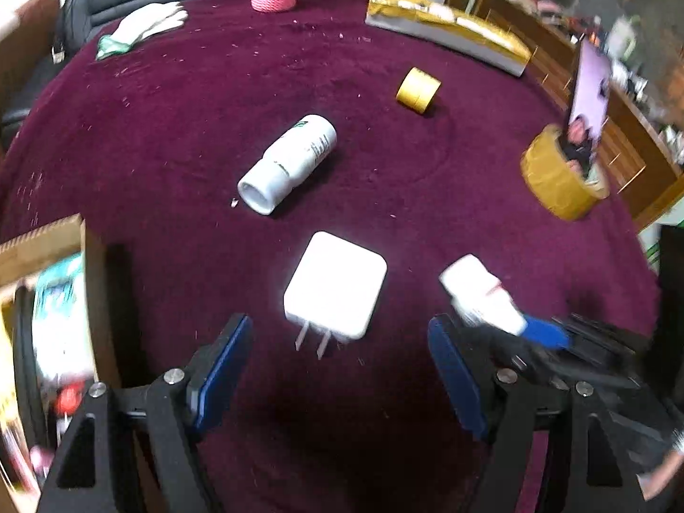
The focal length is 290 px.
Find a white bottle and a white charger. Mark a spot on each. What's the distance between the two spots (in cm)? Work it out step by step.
White bottle: at (289, 160), depth ≈ 18.2 cm
White charger: at (334, 287), depth ≈ 15.2 cm
Offset across the image ≈ 8.1 cm
Depth offset = 18.2 − 15.2 = 3.0 cm
Distance = √(offset across the image² + depth offset²) = √(8.1² + 3.0²) = 8.6 cm
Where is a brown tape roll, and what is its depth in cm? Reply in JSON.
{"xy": [418, 87], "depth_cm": 25.1}
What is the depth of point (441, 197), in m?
0.226
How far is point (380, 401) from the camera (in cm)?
14.7
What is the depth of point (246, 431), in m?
0.127
